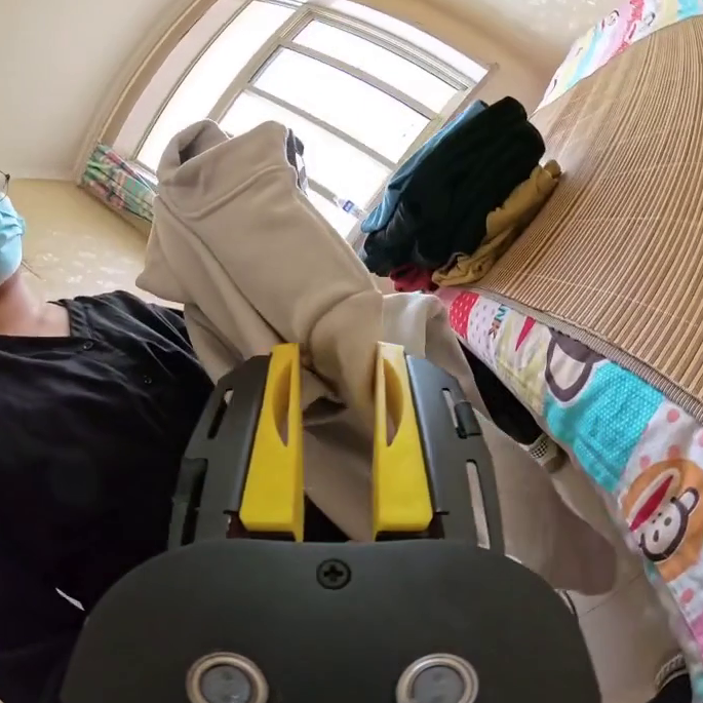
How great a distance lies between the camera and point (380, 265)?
2.605 ft

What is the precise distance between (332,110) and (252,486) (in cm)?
223.1

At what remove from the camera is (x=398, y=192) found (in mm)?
529

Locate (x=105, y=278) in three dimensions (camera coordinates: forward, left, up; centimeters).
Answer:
(114.1, 128.4, 38.9)

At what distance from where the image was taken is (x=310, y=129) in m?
1.610

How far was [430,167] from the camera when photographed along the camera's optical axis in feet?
1.591

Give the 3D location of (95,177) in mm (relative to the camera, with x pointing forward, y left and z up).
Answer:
(1449, 1985, 1396)

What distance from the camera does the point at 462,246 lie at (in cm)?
53.7

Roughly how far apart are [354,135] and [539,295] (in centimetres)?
188.2

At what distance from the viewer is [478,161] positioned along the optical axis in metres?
0.466

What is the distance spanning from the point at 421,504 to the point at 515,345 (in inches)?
13.18

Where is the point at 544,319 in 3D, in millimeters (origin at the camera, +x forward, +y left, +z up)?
(287, -219, 36)

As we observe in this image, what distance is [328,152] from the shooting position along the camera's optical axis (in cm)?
165.9

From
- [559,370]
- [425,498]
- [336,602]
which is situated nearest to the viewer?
[336,602]

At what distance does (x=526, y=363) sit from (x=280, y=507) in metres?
0.327

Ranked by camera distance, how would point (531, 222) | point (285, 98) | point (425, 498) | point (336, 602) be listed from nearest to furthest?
1. point (336, 602)
2. point (425, 498)
3. point (531, 222)
4. point (285, 98)

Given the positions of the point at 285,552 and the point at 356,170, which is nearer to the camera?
the point at 285,552

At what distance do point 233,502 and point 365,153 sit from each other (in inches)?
81.09

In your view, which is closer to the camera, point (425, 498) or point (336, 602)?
point (336, 602)

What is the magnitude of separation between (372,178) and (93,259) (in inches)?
69.60

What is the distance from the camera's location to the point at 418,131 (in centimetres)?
156.2

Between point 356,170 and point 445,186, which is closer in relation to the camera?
point 445,186

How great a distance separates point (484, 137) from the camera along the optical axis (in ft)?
1.469
